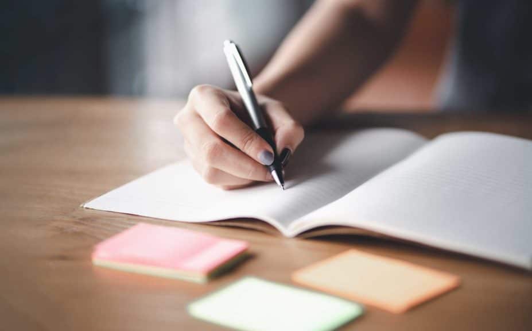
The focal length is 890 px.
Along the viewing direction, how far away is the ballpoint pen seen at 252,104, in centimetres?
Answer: 66 centimetres
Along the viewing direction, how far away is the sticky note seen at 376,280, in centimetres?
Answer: 49 centimetres
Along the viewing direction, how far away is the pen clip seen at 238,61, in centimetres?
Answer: 68 centimetres
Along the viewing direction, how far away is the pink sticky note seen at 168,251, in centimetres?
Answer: 51 centimetres
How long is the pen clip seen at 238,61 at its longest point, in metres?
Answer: 0.04 metres
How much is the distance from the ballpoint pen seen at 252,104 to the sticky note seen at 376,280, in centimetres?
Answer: 21 centimetres
